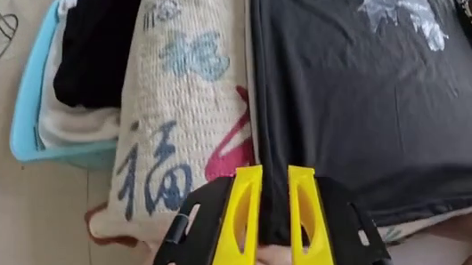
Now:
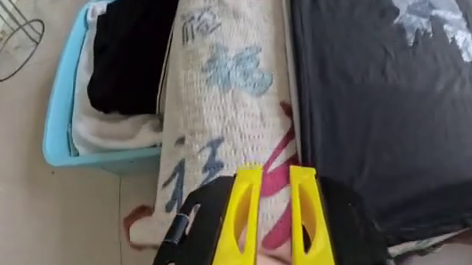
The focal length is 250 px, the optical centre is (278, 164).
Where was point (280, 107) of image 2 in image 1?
[236, 91]
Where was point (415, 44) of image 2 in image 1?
[378, 32]
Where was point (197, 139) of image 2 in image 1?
[150, 123]
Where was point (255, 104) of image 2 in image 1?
[210, 88]
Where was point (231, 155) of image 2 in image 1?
[182, 138]
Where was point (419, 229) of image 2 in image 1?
[383, 215]
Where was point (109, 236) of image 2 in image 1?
[78, 233]
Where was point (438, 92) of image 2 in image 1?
[401, 79]
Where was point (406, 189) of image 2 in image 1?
[367, 174]
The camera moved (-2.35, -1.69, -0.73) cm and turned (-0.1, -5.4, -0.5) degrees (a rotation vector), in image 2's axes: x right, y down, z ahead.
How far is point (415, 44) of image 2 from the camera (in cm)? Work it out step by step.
Match in image 1: (378, 32)
Lens distortion: too large to triangulate
Depth ≈ 31.6 cm
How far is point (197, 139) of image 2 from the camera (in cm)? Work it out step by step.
Match in image 1: (150, 123)
Lens distortion: too large to triangulate
Depth ≈ 26.4 cm
